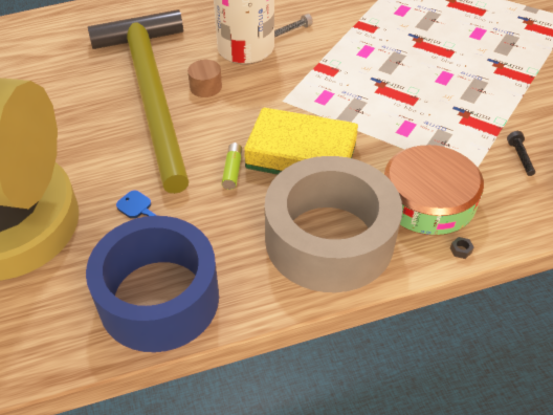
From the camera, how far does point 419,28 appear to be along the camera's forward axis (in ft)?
2.601

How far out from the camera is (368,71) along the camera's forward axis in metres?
0.741

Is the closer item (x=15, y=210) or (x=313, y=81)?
(x=15, y=210)

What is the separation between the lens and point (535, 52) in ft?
2.492

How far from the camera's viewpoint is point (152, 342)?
0.496m

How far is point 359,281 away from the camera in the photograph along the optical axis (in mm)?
542

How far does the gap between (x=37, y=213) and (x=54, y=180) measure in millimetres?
40

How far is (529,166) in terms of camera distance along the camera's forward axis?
0.629 m

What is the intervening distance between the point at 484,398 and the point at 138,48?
1.040 m

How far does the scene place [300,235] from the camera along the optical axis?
526mm

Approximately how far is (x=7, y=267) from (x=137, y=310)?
0.142 metres

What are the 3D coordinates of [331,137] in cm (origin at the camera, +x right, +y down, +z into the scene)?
(5.1, -6.6, 63.1)

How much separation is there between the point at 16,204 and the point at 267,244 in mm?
209

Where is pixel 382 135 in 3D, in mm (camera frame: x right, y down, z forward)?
(106, -72, 673)

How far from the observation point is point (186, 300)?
484mm
